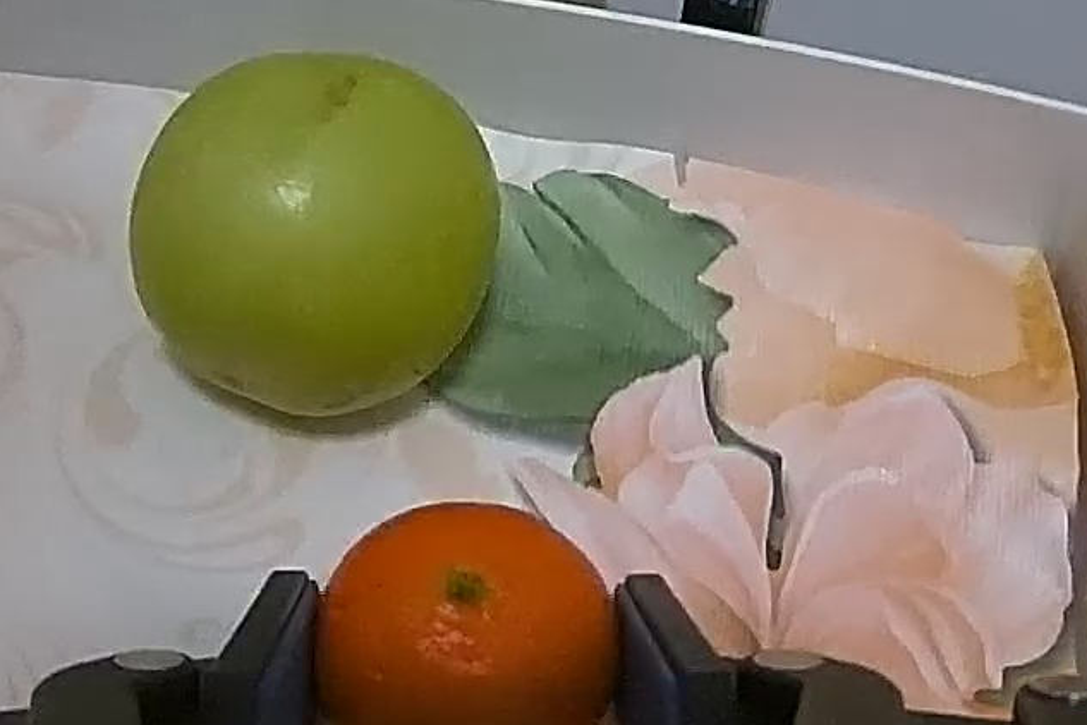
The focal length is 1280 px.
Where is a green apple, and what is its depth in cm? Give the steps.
Pixel: (311, 232)
Edges: (246, 396), (383, 60)
Span in the image = √((383 - 246)² + (396 - 60)²) = 363 px
True span ≈ 5.0 cm
Depth = focal length · true span / span in the image = 1280 · 5.0 / 363 = 17.6 cm
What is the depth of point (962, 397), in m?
0.19
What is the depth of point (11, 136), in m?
0.23
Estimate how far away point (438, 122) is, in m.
0.17
